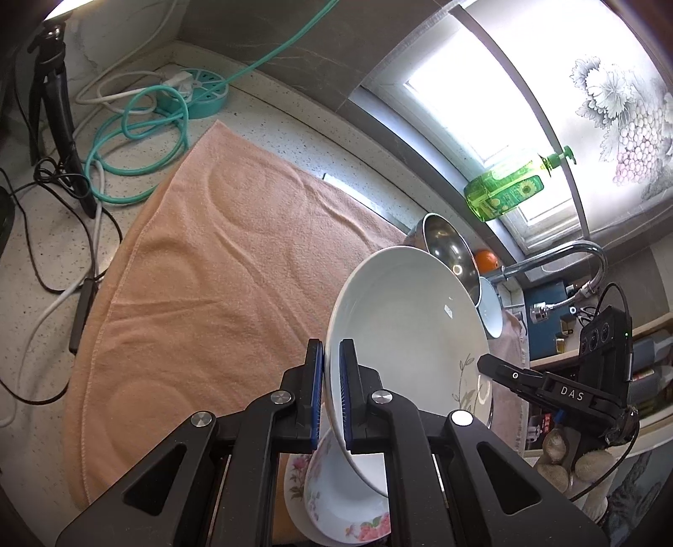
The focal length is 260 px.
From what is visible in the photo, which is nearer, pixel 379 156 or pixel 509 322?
pixel 379 156

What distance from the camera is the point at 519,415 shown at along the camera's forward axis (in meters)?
0.50

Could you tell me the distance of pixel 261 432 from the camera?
0.203ft

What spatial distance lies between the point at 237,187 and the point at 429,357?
0.25 metres

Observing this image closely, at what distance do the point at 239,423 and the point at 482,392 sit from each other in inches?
8.16

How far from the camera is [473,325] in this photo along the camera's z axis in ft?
0.68

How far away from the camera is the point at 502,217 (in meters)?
0.63

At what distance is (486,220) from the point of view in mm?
512

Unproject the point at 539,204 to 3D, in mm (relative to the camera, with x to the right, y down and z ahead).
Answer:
(688, -251, 629)

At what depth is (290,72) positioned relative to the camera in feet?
1.08

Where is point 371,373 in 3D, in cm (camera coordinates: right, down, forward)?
(1.5, 3.6, 9.5)

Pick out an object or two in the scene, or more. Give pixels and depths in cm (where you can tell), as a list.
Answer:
- plain white plate [403,328]: 18.5 cm
- peach towel [210,274]: 20.8 cm
- tripod [55,126]

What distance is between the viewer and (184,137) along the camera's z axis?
0.24 meters

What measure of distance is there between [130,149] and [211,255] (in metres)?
0.20

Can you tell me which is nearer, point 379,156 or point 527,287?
point 379,156

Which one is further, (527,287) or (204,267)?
(527,287)

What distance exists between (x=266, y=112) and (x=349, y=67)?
0.16 meters

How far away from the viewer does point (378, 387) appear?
8.7cm
